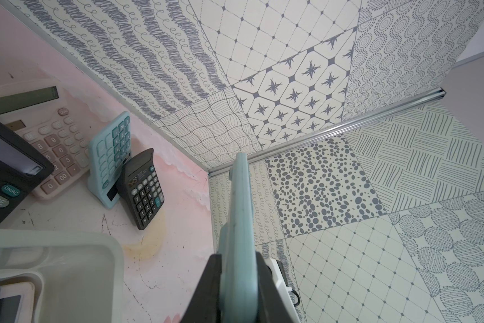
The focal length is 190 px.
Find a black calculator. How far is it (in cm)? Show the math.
Location: (138, 183)
Endpoints: (132, 157), (148, 224)
Size in the image = √((148 − 132)² + (224 − 157)²) = 69 px
True size ≈ 14.5 cm
Depth = focal length × true size ÷ size in the image = 190 × 14.5 ÷ 69 = 39.9 cm
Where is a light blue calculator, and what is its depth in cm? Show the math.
Location: (110, 152)
Endpoints: (108, 208), (110, 122)
Size in the image = √((110 − 108)² + (208 − 122)²) = 86 px
True size ≈ 15.2 cm
Depth = focal length × true size ÷ size in the image = 190 × 15.2 ÷ 86 = 33.6 cm
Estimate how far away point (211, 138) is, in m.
0.720
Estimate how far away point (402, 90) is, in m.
0.678
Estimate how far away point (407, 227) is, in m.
0.581
